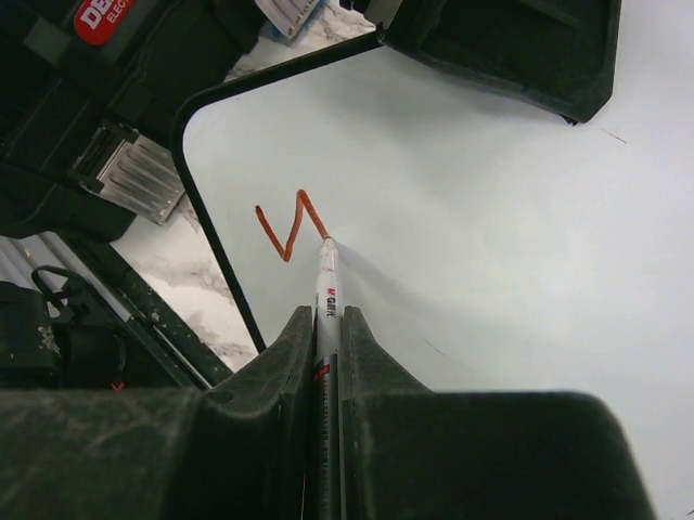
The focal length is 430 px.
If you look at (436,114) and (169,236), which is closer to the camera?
(436,114)

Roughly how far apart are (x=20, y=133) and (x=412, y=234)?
0.30 m

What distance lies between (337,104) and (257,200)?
53mm

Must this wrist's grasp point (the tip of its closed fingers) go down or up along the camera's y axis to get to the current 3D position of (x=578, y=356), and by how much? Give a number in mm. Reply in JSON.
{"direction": "down", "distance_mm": 19}

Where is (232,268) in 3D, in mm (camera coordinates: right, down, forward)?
(-56, 3, 202)

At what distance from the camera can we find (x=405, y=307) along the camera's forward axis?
7.24 inches

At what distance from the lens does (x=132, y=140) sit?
358mm

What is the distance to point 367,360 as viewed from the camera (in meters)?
0.10

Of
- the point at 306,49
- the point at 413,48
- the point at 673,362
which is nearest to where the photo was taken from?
the point at 413,48

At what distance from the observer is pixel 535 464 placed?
0.03 m

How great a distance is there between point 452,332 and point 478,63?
106 millimetres

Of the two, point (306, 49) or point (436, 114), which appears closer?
point (436, 114)

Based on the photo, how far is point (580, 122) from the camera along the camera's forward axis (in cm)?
15.1

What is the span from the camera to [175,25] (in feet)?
1.12

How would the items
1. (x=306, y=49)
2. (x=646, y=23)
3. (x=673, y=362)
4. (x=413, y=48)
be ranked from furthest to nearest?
(x=306, y=49) → (x=673, y=362) → (x=646, y=23) → (x=413, y=48)

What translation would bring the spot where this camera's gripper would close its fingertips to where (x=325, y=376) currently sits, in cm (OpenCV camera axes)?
(0.0, 0.7, -4.9)

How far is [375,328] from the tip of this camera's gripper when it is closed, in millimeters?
46

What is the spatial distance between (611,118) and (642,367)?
99mm

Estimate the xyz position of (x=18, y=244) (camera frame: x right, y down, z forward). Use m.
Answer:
(-0.380, -0.021, 0.483)

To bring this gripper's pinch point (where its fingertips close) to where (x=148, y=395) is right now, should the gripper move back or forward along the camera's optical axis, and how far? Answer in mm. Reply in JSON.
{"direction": "back", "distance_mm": 114}

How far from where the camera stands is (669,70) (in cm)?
13.9

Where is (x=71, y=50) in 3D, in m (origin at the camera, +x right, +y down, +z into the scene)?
(-0.195, -0.149, 0.295)

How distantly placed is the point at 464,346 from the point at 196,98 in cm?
15.1

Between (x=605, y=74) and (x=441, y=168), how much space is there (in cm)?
6.0

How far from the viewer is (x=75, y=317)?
0.42 m

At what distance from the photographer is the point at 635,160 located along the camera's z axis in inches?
5.96

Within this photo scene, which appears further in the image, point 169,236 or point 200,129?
point 169,236
